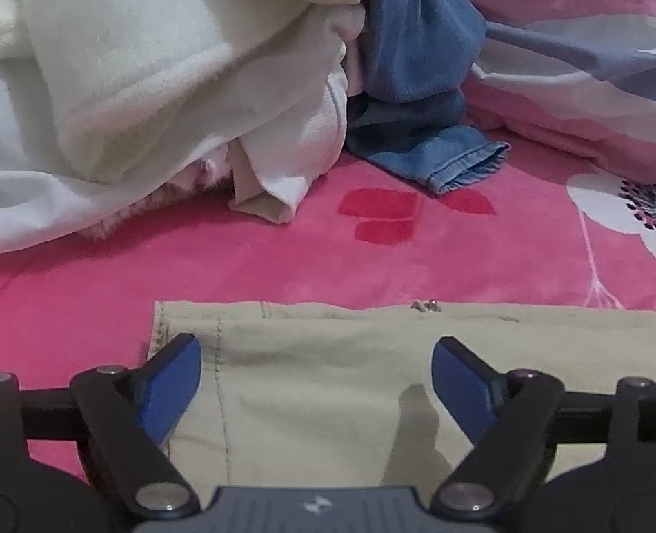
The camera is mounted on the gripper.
Which is the far one, the bed at 243,252 or the point at 419,201? Format: JSON
Answer:
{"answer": "point at 419,201"}
Give the range difference of the point at 391,43 relative to the point at 23,196. I need it in inches. Format: JSON
Answer:
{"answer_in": 4.3}
between the point at 581,229 and the point at 145,403 which is further from camera
Format: JSON
Answer:
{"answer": "point at 581,229"}
If I'm looking through this camera, how far away is the point at 460,293? I need it in inches. Format: JSON
Answer:
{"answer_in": 10.7}
